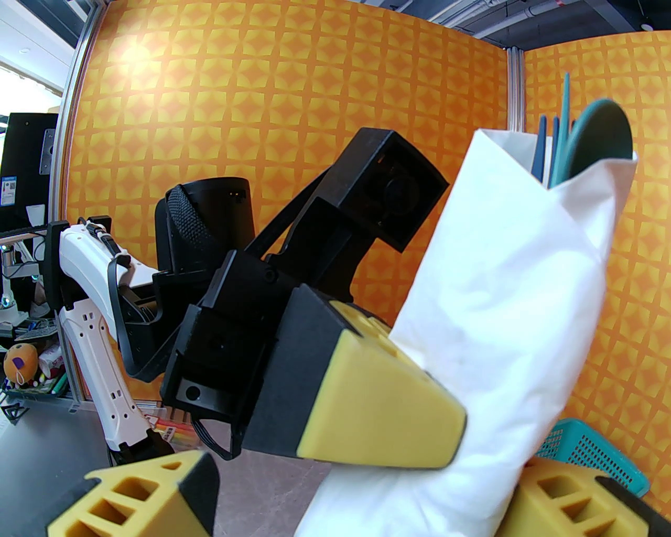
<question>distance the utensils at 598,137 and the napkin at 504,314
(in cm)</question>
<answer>5.2</answer>
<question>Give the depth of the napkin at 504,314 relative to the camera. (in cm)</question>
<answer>7.2</answer>
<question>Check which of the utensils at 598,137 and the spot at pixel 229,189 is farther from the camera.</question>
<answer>spot at pixel 229,189</answer>
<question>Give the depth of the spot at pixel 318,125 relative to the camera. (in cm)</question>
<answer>64.1</answer>
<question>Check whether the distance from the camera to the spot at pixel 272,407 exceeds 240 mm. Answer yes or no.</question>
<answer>No</answer>
